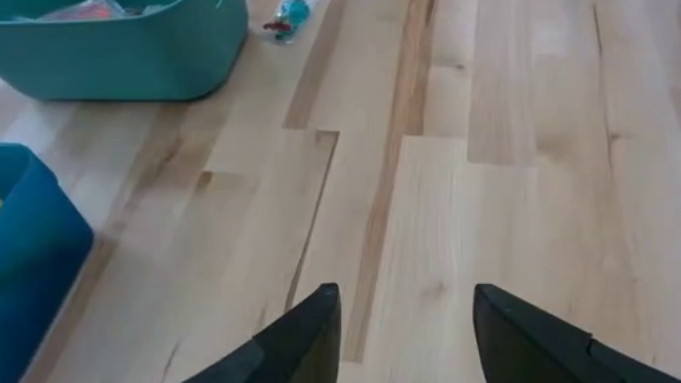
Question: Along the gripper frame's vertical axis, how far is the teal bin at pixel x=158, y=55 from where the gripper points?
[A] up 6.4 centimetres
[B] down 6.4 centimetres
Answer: A

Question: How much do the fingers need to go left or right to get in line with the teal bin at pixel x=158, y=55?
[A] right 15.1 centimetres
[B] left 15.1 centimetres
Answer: B

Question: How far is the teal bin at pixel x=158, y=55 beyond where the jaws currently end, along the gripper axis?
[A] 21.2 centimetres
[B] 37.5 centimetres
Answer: A

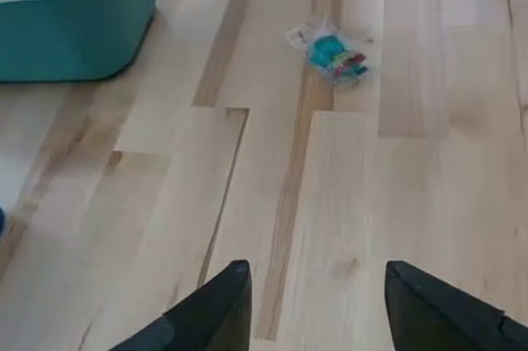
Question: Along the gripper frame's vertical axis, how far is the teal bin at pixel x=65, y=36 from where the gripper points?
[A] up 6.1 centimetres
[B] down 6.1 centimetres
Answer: A

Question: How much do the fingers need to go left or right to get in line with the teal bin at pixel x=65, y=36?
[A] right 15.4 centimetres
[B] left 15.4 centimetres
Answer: B

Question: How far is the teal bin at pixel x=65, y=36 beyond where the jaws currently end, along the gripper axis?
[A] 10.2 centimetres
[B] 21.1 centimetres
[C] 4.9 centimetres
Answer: B

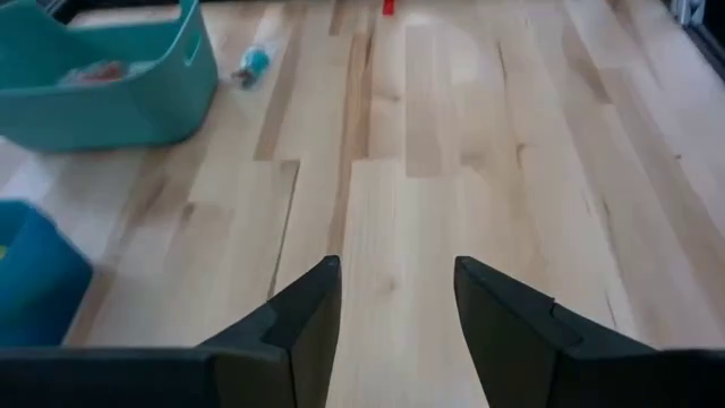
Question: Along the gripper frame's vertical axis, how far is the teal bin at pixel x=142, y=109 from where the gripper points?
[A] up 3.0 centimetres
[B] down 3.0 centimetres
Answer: A

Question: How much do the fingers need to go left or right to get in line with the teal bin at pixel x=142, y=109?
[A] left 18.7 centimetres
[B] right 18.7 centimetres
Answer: A

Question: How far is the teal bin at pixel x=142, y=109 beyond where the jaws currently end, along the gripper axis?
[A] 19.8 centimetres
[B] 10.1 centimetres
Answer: A

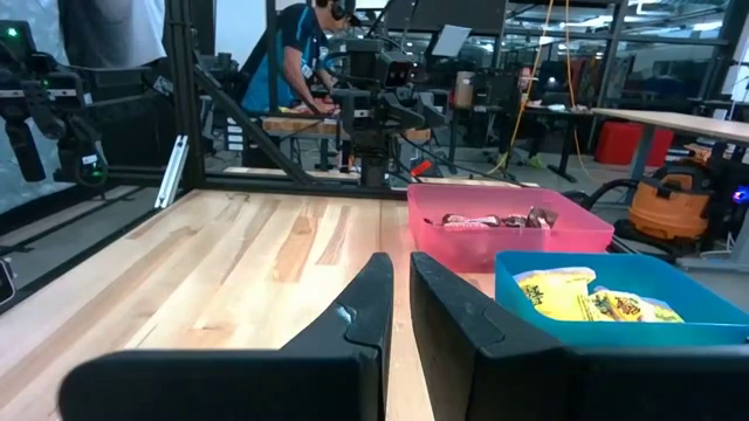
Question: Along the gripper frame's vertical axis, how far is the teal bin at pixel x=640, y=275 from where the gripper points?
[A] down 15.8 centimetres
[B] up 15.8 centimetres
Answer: A

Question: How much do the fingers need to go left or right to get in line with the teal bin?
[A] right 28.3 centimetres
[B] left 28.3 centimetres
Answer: A

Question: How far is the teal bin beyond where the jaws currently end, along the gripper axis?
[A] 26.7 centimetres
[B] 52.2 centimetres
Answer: A

